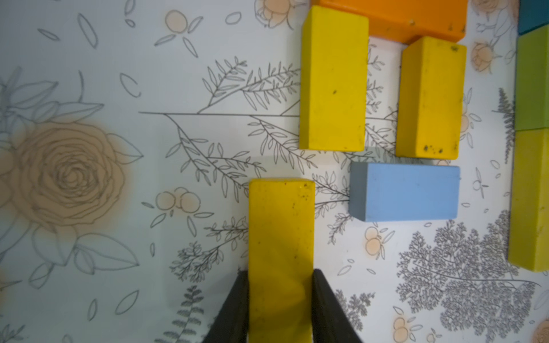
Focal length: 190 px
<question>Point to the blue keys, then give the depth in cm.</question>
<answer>This photo doesn't show any blue keys.</answer>
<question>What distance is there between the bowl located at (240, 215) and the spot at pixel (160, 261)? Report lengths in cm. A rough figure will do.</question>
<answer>I'd need a view that shows the bowl, and this one doesn't.</answer>
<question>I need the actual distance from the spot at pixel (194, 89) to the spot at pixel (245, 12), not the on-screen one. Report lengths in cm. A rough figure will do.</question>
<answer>4 cm.</answer>
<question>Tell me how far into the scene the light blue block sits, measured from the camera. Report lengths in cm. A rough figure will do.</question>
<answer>10 cm.</answer>
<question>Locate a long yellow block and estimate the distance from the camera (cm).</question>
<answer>(282, 226), 8 cm</answer>
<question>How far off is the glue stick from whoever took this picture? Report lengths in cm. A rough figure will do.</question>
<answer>There isn't a glue stick in this view.</answer>
